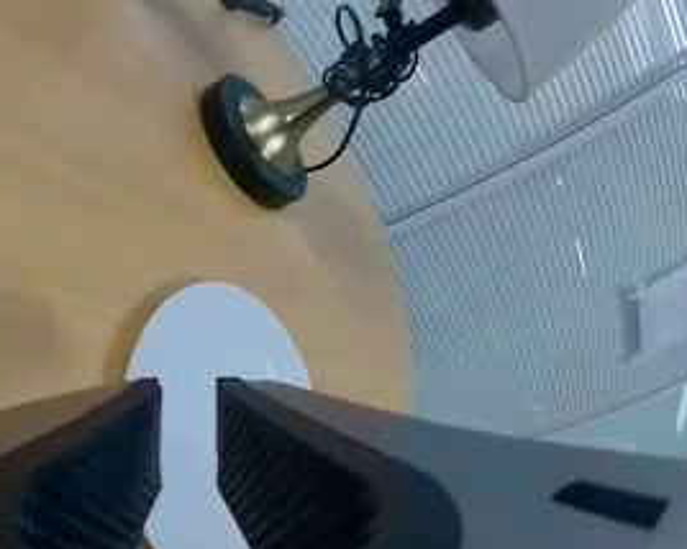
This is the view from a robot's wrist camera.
In camera coordinates, point (116,34) has a depth of 0.212 metres.
Point (401,257) has a depth from the camera of 1.119 metres.
From the viewpoint of this photo, point (173,519) is 0.149 metres away.
Point (142,19) appears at a camera distance of 0.250 metres.
Point (326,452) has a depth from the camera of 0.074 metres.
